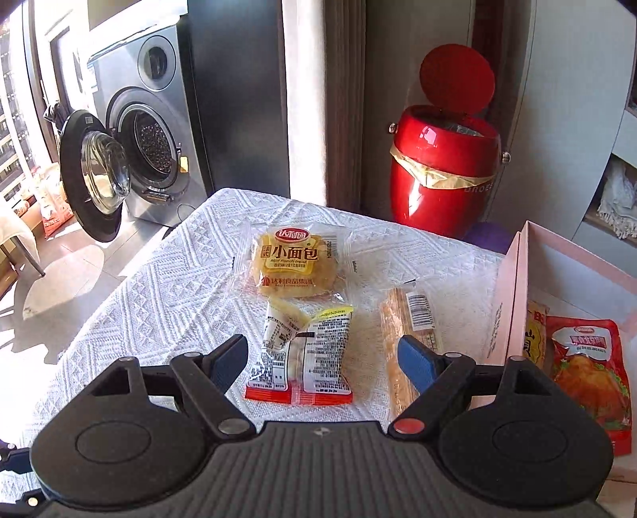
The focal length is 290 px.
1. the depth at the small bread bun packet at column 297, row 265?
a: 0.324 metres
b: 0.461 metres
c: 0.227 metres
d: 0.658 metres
c
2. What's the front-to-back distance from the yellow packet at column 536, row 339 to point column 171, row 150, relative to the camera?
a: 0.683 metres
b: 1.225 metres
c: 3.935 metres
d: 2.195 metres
a
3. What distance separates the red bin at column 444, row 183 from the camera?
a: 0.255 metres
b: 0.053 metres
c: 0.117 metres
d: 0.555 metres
d
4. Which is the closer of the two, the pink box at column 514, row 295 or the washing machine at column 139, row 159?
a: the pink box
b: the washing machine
a
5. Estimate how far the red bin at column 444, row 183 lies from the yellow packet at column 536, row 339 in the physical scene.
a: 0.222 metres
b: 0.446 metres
b
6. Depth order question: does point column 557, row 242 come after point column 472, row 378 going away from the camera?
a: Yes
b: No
a
